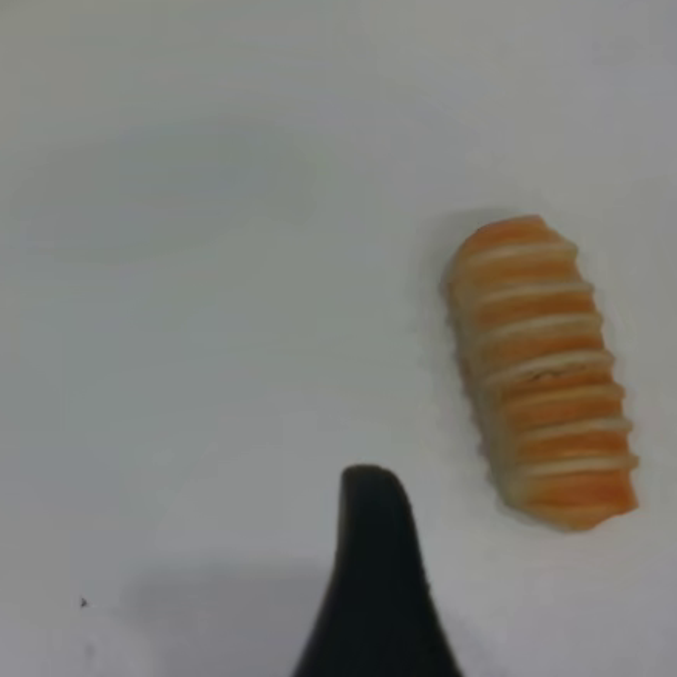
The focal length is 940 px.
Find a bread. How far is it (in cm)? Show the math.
Position in the image: (543, 373)
Edges: (495, 223), (585, 529)
Size in pixels = sqrt((585 - 495)**2 + (529 - 223)**2) = 319 px
True size ~ 14.6 cm
Distance from the camera = focal length * true size / size in pixels = 940 * 14.6 / 319 = 43.0 cm
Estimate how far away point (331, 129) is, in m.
0.518
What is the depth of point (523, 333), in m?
0.431
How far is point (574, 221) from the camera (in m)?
0.492
